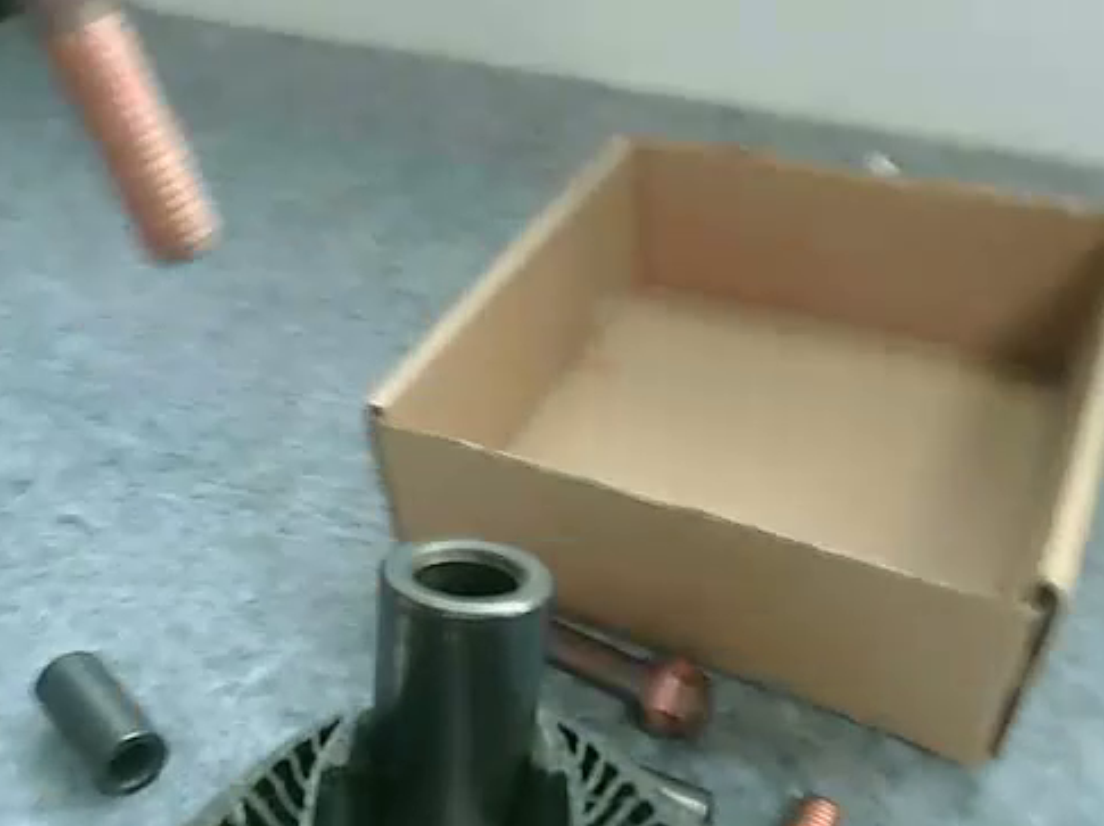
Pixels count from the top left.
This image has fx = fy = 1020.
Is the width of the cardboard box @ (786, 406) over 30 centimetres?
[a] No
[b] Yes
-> [a] No
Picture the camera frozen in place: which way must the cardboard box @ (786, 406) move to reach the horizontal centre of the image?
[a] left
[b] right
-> [a] left
